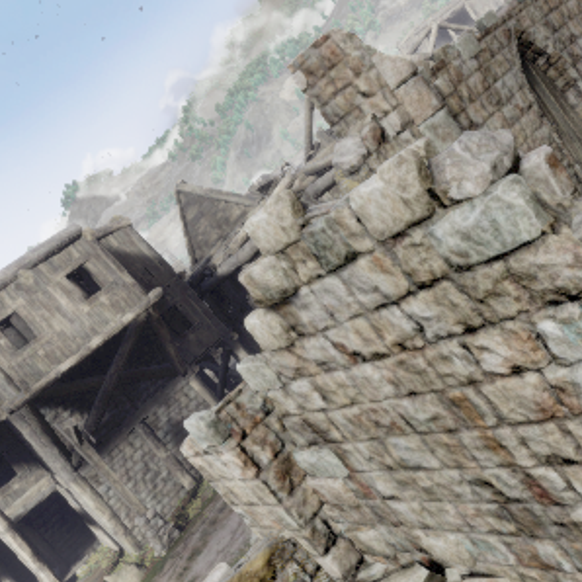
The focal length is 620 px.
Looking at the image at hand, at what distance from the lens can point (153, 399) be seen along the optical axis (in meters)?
20.9

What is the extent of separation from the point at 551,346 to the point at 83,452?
52.2ft

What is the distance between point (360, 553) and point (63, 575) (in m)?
19.1

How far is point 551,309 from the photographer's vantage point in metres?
3.70

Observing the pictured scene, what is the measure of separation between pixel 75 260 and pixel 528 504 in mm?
16473

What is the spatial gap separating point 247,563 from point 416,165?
216 inches

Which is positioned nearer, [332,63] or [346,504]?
[346,504]

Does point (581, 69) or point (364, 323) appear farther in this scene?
point (581, 69)

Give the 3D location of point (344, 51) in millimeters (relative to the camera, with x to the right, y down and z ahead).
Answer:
(848, -3666, 9874)

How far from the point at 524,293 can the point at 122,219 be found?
20.3m

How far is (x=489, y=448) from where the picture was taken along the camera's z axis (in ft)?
15.8

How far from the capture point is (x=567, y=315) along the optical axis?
3650 millimetres

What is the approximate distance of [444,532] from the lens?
6017mm

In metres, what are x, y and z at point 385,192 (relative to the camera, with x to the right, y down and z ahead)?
(0.60, -0.61, 3.94)

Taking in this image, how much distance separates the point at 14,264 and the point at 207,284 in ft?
30.7

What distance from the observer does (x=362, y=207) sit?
4164 millimetres

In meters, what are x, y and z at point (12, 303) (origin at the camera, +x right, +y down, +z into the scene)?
(-7.70, 0.40, 17.81)

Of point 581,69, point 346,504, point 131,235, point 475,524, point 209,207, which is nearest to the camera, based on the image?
point 475,524

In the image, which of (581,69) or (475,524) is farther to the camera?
(581,69)

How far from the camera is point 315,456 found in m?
6.63

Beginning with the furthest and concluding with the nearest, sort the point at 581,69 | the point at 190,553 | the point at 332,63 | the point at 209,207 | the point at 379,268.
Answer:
1. the point at 209,207
2. the point at 190,553
3. the point at 581,69
4. the point at 332,63
5. the point at 379,268

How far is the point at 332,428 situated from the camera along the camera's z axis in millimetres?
6206

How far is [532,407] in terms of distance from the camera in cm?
426
